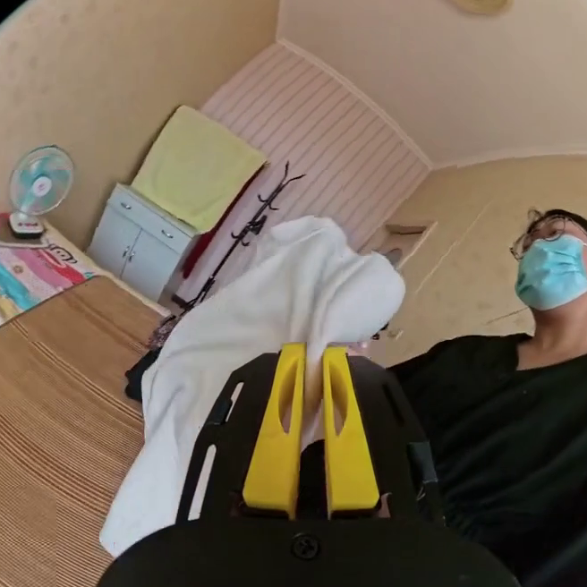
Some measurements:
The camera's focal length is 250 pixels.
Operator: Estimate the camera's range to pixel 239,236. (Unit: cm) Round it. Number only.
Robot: 271
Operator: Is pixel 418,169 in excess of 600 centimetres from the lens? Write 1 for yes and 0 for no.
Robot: 0
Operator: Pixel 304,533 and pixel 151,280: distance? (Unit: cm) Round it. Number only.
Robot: 269
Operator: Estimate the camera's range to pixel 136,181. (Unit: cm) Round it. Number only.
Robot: 229
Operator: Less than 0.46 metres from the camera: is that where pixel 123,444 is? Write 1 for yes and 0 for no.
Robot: 0
